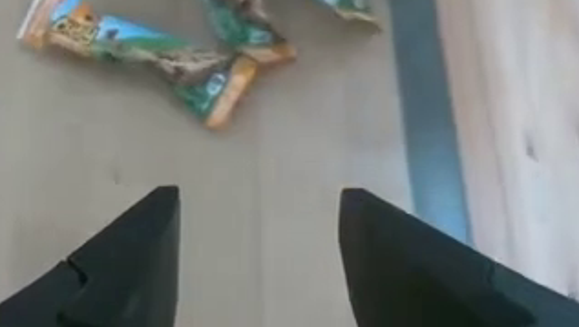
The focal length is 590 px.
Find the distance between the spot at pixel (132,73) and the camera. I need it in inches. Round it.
13 inches
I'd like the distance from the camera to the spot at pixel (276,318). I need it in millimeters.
299 millimeters
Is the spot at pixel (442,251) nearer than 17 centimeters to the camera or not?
Yes
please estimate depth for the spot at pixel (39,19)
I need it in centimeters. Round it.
32 centimeters
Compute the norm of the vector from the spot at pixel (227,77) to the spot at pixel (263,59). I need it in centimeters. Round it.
2 centimeters
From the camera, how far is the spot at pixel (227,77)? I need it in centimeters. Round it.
31 centimeters
